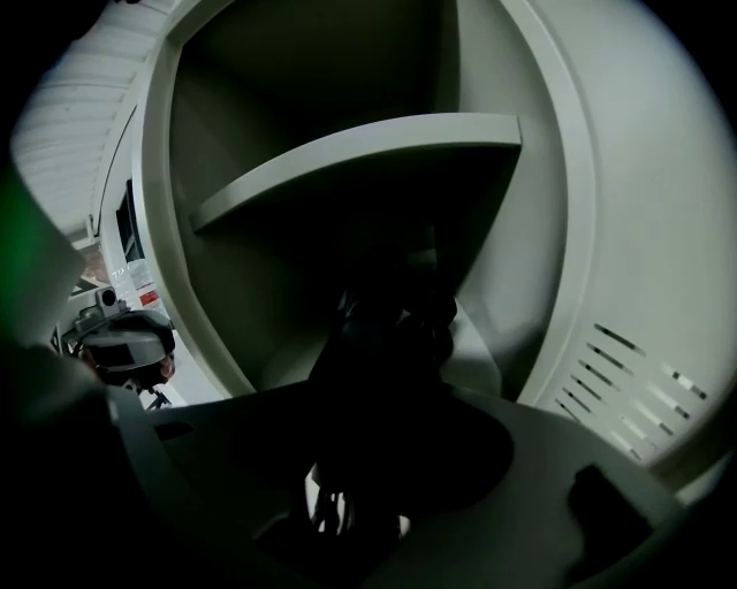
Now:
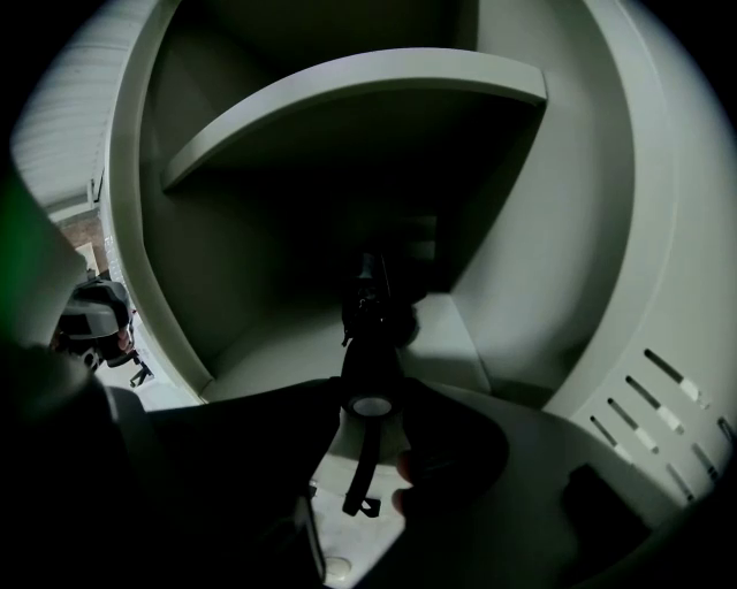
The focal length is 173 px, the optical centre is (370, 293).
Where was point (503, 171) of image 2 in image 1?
[490, 197]
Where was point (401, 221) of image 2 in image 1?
[403, 235]
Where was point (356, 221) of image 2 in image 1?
[362, 239]
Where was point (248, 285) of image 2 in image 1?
[277, 309]
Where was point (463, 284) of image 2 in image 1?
[466, 290]
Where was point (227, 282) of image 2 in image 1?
[260, 308]
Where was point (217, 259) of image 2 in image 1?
[250, 288]
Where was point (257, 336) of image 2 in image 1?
[291, 353]
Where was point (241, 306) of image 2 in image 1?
[273, 328]
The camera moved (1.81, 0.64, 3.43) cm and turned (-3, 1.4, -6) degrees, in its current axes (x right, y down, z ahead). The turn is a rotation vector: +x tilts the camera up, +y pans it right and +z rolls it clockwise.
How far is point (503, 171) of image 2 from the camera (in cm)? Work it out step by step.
In image 1: (490, 197)
Lens distortion: too large to triangulate
Depth ≈ 9.4 cm
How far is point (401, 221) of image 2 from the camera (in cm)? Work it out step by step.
In image 1: (403, 235)
Lens distortion: small
Without the rotation = (403, 235) rotated by (3, -1.4, 6) degrees = (406, 229)
Parallax in y = 229 − 221 = 8 px, too small to triangulate
Depth ≈ 39.6 cm
